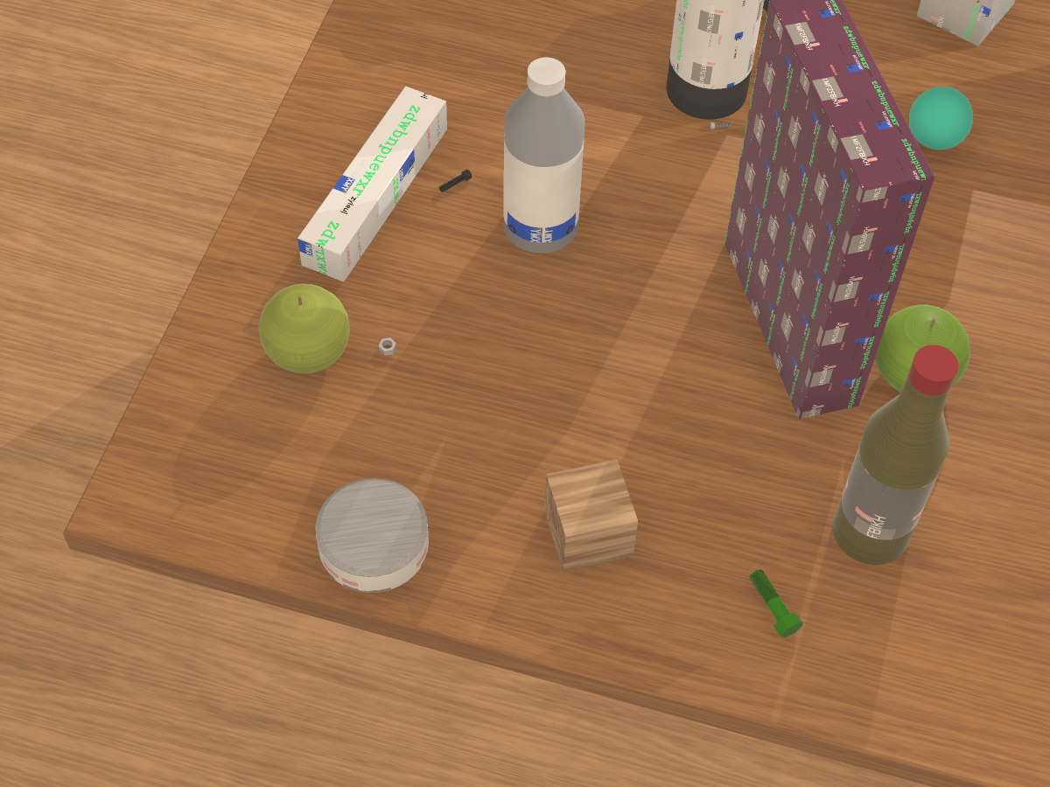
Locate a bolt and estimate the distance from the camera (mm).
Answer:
(457,180), 1499 mm

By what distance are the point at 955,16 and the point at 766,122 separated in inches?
16.06

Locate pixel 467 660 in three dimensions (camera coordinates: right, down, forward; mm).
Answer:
(-71, 331, 2077)

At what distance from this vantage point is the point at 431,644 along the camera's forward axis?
1.28 m

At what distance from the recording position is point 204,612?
210.7 cm

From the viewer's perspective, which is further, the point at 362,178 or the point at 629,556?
the point at 362,178

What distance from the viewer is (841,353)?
1303mm

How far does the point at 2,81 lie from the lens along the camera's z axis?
2605mm

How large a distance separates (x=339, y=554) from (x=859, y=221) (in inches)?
17.75

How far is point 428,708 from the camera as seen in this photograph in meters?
2.04

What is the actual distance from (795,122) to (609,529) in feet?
1.08

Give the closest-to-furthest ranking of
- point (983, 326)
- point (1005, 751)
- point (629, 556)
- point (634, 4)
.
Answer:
point (1005, 751)
point (629, 556)
point (983, 326)
point (634, 4)

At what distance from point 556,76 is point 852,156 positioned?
0.909ft

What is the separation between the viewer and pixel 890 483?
1.20m

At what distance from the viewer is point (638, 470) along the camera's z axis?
1.34m

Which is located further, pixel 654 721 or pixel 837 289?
pixel 654 721

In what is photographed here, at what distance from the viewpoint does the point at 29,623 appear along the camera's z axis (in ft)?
6.87

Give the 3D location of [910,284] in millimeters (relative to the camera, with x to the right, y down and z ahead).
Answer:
(333, -94, 1451)
